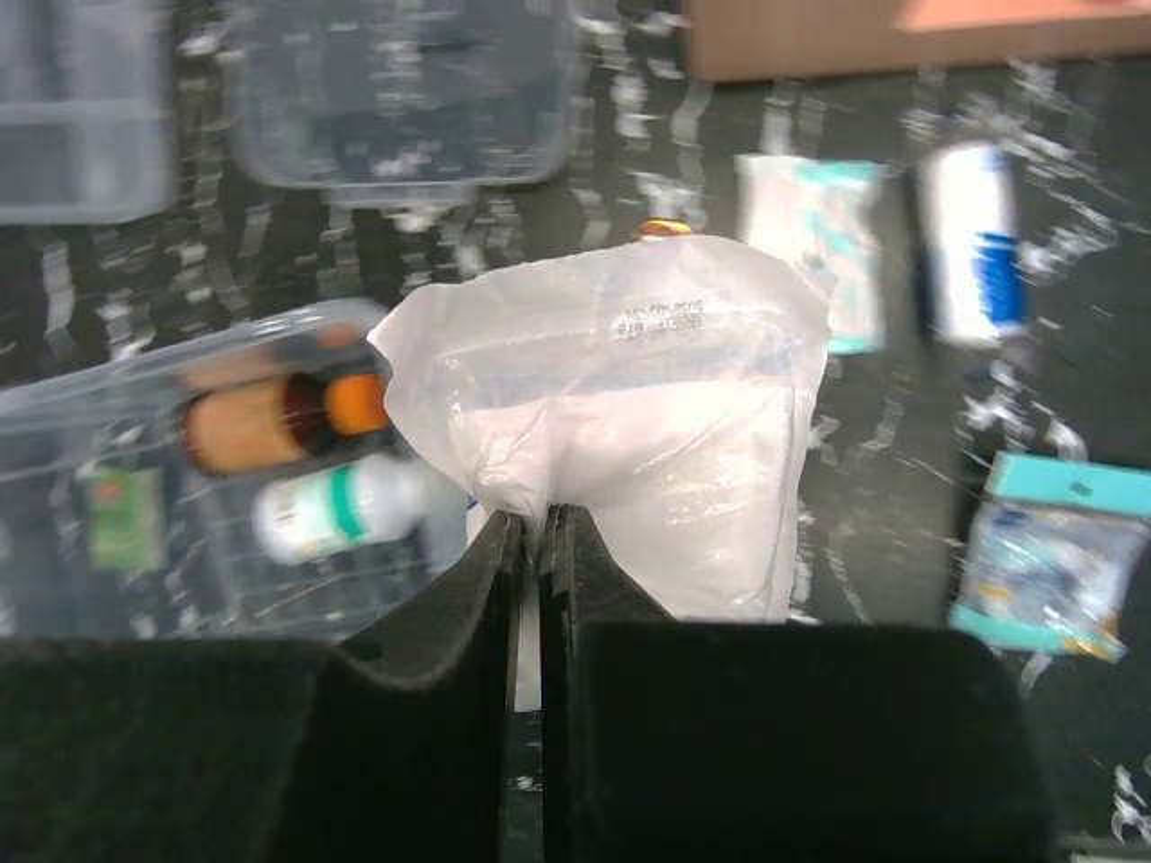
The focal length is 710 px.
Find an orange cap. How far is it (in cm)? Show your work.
Location: (353, 400)
Endpoints: (350, 375), (360, 434)
Size in the image = sqrt((360 - 350)**2 + (434 - 375)**2) = 60 px
Actual size ~ 2.9 cm
Distance = focal length * actual size / size in the image = 710 * 2.9 / 60 = 34.3 cm
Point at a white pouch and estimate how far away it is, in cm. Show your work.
Location: (633, 382)
Endpoints: (391, 382), (806, 443)
Size in the image = sqrt((806 - 391)**2 + (443 - 382)**2) = 419 px
Actual size ~ 9.2 cm
Distance = focal length * actual size / size in the image = 710 * 9.2 / 419 = 15.6 cm
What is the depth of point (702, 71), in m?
0.323
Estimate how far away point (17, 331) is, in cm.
41.8
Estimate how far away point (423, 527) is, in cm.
38.0
